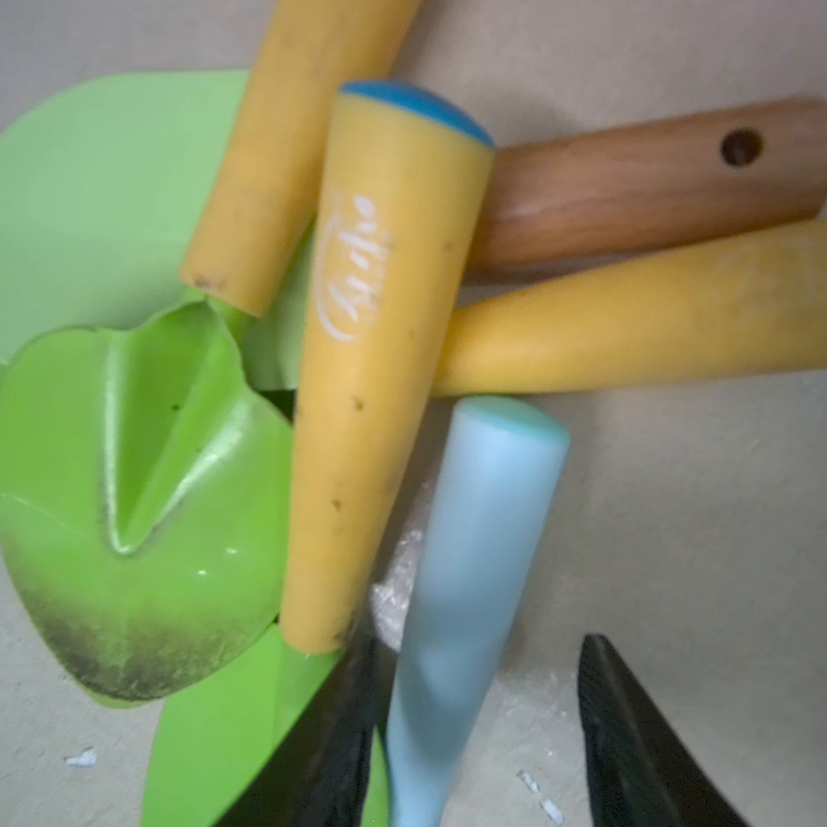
hmm, the wooden handle located at (699,176)... left of my hand or right?
To grasp the wooden handle located at (699,176), the jaws have to slide right.
In this wrist-cam shot, should you move up or down to point straight at the wooden handle located at (699,176)?
Judging by the wrist camera, the tool tip reaches alignment with the wooden handle located at (699,176) by moving up.
What's the approach-axis offset to the wooden handle located at (699,176) from the fingertips? Round it.
In the gripper's forward direction, the gap from the tips to the wooden handle located at (699,176) measures 0.03 m.
